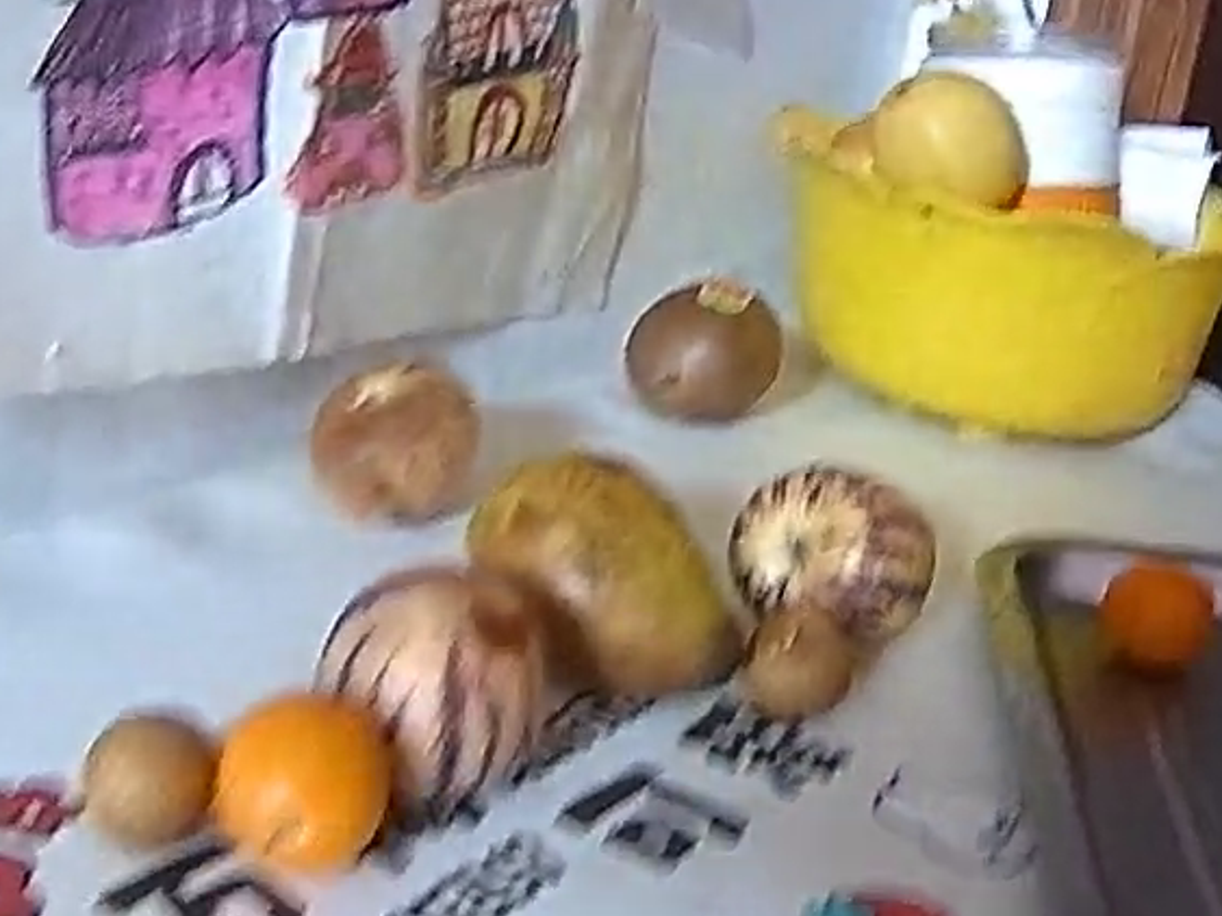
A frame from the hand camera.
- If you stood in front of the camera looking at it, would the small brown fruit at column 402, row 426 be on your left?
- No
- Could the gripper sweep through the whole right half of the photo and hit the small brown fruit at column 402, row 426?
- No
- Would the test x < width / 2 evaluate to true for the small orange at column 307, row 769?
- Yes
